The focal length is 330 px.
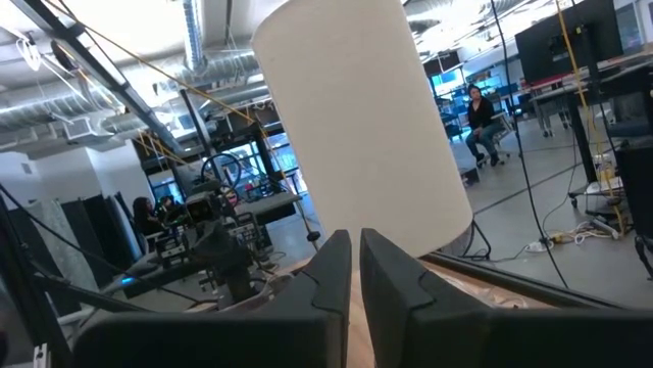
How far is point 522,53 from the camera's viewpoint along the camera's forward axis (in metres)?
2.283

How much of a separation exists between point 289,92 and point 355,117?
70mm

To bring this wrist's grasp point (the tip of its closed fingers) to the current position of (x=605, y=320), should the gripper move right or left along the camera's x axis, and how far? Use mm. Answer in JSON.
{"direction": "right", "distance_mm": 20}

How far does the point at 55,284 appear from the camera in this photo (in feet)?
2.026

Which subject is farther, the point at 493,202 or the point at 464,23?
the point at 464,23

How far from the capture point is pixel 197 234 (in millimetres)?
571

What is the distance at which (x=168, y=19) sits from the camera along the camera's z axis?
3469 mm

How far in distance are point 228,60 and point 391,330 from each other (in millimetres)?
4543

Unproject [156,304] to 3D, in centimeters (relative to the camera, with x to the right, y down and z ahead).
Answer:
(-50.2, 35.5, 98.7)

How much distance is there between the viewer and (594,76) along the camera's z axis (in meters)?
1.996

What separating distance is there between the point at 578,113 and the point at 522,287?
9.504ft

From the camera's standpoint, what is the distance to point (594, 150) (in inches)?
109.26

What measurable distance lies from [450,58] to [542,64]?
2.839 metres

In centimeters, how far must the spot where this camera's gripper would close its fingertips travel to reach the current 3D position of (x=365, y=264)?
1.5

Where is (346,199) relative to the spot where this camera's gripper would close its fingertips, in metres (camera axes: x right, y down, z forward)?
(0.011, -0.006, 0.196)

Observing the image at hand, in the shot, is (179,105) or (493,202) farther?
(179,105)

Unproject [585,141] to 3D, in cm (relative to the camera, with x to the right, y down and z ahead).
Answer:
(212.5, -36.1, 264.2)

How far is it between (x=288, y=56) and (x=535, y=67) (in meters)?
2.542

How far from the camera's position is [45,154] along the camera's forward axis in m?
4.477

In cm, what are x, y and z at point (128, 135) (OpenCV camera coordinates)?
(-283.7, -73.7, 476.1)

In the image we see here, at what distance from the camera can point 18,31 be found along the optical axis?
310.2 centimetres

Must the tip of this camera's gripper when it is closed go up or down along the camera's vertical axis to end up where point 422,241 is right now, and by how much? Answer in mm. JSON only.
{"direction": "down", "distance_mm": 31}

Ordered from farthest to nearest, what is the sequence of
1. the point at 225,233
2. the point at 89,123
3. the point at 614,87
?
the point at 89,123, the point at 614,87, the point at 225,233

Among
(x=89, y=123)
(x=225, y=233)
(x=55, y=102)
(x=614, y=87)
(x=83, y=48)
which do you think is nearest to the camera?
(x=225, y=233)

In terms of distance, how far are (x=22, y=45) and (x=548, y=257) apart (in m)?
4.918

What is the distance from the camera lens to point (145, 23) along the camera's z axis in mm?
3375

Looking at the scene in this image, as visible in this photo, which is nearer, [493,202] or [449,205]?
[449,205]
